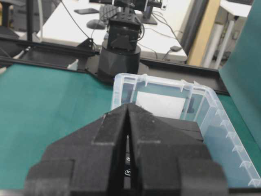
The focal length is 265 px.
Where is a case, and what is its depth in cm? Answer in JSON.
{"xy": [163, 81], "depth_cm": 50.6}
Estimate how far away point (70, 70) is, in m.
0.79
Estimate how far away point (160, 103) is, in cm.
52.5
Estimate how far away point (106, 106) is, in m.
0.67
